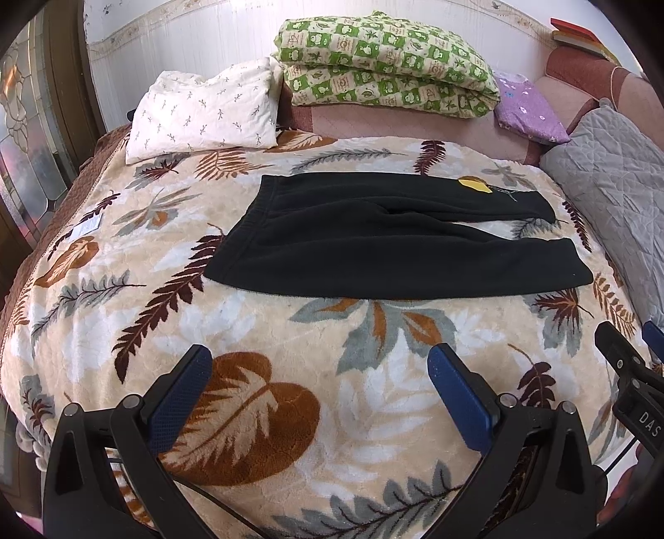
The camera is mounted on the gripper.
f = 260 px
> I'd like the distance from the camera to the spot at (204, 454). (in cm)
In camera coordinates, the spot at (204, 454) has a depth of 14.1 cm.
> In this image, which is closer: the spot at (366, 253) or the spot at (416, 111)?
Of the spot at (416, 111) and the spot at (366, 253), the one nearer the lens is the spot at (366, 253).
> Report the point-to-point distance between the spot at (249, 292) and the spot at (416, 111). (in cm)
The distance from the spot at (249, 292) to the spot at (416, 111) is 55.8 cm.
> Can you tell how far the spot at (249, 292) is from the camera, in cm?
The depth of the spot at (249, 292) is 25.1 cm.
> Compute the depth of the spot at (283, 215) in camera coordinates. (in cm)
Seen from the camera, the spot at (283, 215) lies at a depth of 29.7 cm.
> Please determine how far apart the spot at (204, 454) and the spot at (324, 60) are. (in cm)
The spot at (324, 60) lies at a distance from the spot at (204, 454) of about 59.8 cm.
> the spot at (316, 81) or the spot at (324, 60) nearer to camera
Of the spot at (316, 81) and the spot at (324, 60), the camera is closer to the spot at (324, 60).
